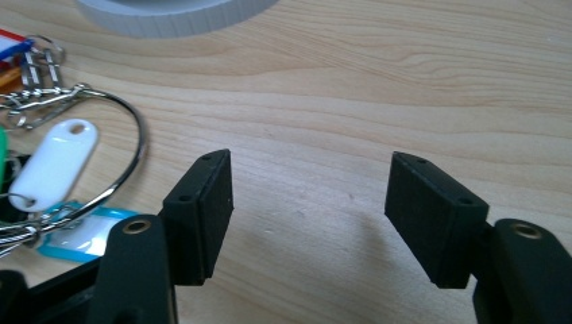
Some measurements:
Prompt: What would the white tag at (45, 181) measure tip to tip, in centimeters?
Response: 4.9 centimeters

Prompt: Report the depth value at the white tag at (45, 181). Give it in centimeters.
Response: 12.6 centimeters

